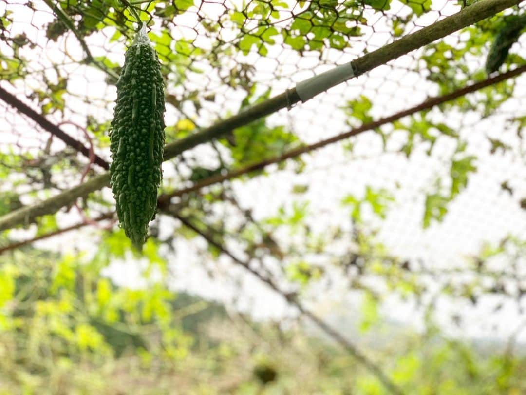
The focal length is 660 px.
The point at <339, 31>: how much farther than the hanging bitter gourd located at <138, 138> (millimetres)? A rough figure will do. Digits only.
225
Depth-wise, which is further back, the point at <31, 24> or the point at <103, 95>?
point at <103, 95>
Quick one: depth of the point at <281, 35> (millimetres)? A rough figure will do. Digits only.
1031
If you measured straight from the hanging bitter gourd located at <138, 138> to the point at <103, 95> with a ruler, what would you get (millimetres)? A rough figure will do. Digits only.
367
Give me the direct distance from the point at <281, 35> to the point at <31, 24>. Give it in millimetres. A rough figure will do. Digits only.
372
